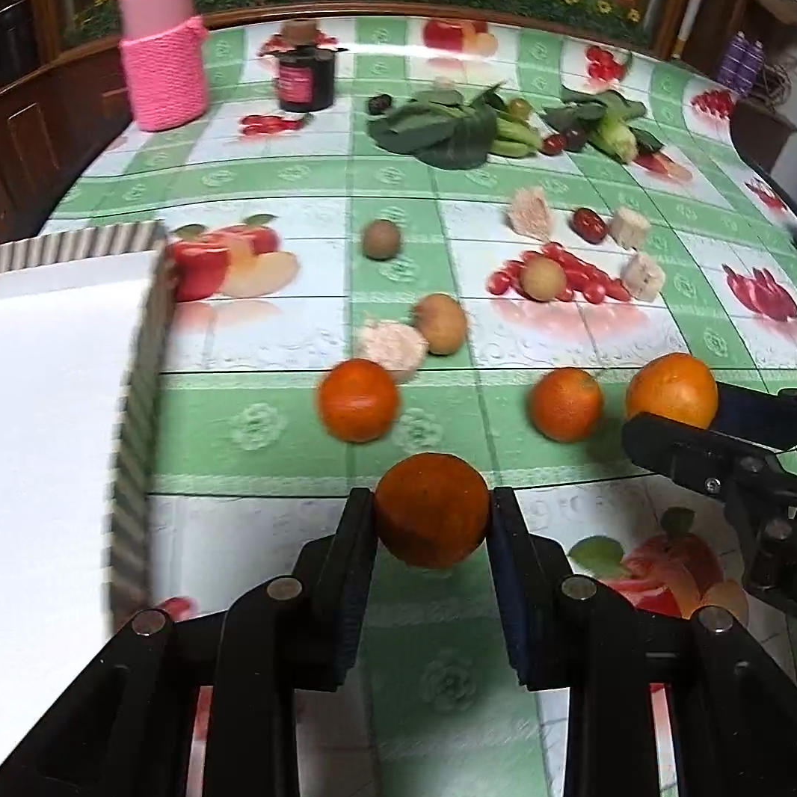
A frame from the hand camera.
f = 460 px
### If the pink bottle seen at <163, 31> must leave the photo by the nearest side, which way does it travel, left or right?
left

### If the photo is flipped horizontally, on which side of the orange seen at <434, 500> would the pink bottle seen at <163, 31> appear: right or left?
right

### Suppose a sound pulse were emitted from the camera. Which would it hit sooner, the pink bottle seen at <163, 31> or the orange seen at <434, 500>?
the orange

